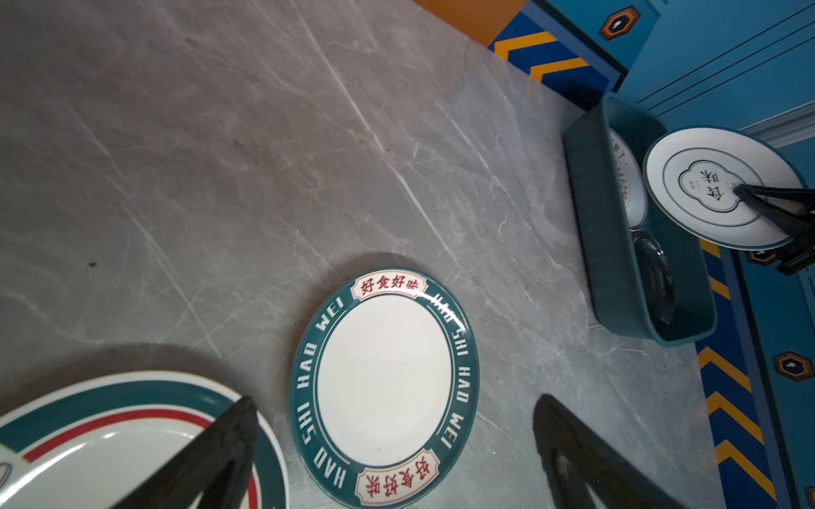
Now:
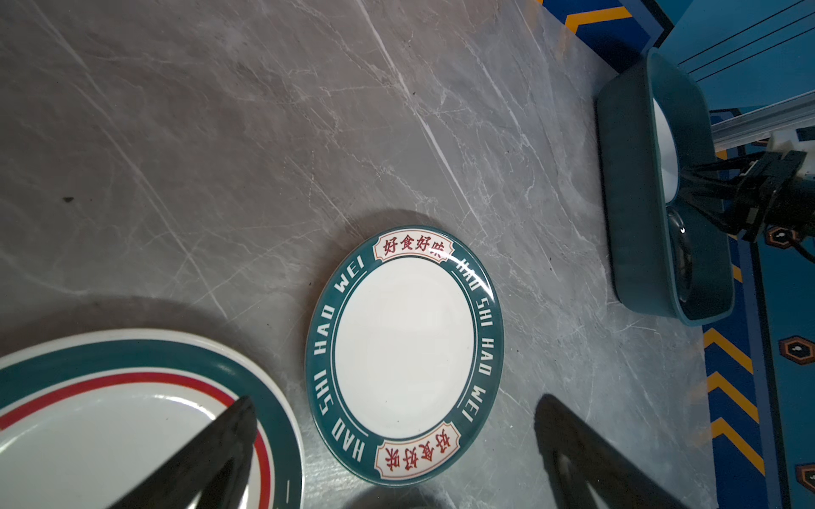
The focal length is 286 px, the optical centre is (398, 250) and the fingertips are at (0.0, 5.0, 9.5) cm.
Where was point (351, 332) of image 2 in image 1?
[333, 366]
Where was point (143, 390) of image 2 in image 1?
[147, 425]
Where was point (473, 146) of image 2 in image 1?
[445, 191]
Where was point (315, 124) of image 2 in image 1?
[300, 185]
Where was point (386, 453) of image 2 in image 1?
[367, 480]
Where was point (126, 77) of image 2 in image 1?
[142, 162]
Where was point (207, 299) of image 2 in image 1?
[204, 342]
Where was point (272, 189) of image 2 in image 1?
[262, 243]
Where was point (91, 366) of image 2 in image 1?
[105, 405]
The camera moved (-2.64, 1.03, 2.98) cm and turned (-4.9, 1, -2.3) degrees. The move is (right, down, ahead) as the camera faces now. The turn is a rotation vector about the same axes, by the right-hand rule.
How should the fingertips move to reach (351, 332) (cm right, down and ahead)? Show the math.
In image 1: (333, 366)
Lens distortion: small
Corrected for the turn = (333, 366) rotated by (4.9, -1, 2.3) degrees = (326, 336)
Parallax in x = 326 - 351 = -25 px
Pixels from centre = 326 - 398 = -72 px
Depth = (focal length · move right - pixels from centre · move ahead) / parallax = (286 · (-2.64) - (-72) · 2.98) / (-25) = (-755.04 - (-214.56)) / (-25) = -540.48 / (-25) = 21.6 cm
Right of the camera ≈ -3.5 cm
Down from the camera ≈ 5.8 cm
Offset = (right, down, depth) - fingertips = (-3.5, 5.8, 21.6) - (0.0, 5.0, 9.5) = (-3.5, 0.8, 12.1) cm
Between the fingers? no
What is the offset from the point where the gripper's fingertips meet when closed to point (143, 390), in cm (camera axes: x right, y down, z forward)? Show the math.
In image 1: (147, 425)
Lens distortion: small
Corrected for the turn = (147, 425) rotated by (4.9, -1, 2.3) degrees = (144, 386)
Parallax in y = 386 - 390 = -4 px, too small to triangulate
Depth by eye ≈ 15.0 cm
Right of the camera ≈ -13.4 cm
Down from the camera ≈ 6.9 cm
Offset = (right, down, depth) - fingertips = (-13.4, 6.9, 15.0) - (0.0, 5.0, 9.5) = (-13.4, 1.9, 5.5) cm
Between the fingers? no
